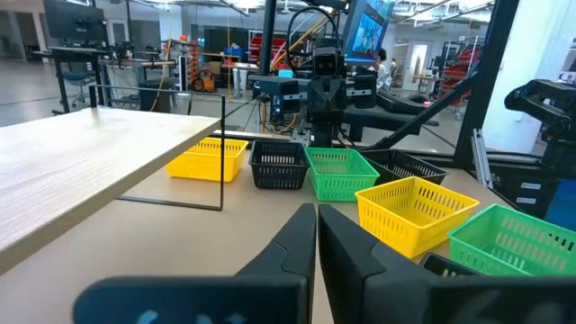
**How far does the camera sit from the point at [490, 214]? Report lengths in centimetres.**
That's 42.2 centimetres.

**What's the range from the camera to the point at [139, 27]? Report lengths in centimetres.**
That's 342.3 centimetres.

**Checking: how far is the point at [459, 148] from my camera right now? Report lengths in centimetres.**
I'd say 74.0 centimetres.

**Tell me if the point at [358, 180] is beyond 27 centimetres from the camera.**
Yes

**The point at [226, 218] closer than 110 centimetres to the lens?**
Yes

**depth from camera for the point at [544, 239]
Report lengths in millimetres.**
Looks like 384 millimetres.

